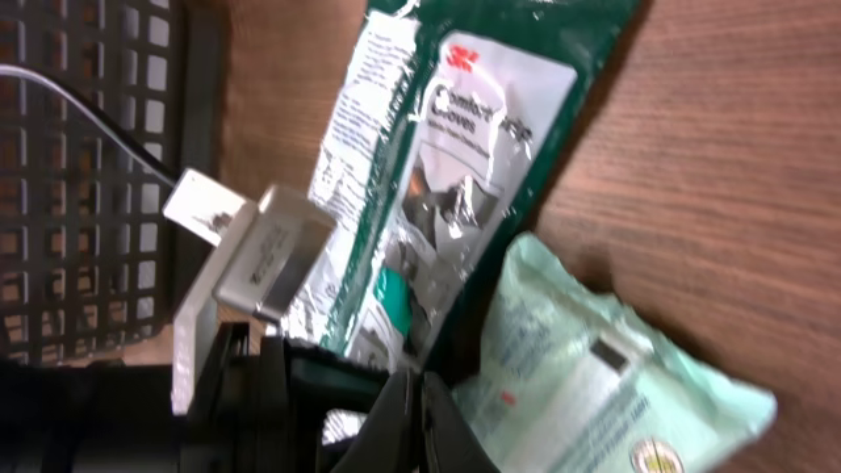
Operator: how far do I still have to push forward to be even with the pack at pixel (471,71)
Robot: 11.1 cm
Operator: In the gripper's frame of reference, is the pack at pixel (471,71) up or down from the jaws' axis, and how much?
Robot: up by 6.0 cm
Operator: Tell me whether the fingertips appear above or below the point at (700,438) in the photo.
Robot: above
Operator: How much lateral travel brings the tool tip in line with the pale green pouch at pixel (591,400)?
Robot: right by 5.4 cm
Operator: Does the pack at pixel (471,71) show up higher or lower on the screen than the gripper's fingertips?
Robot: higher
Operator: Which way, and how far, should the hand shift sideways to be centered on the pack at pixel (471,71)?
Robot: right by 2.1 cm
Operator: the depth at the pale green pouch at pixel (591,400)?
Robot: 12.9 cm
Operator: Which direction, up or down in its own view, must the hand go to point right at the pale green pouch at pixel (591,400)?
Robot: down
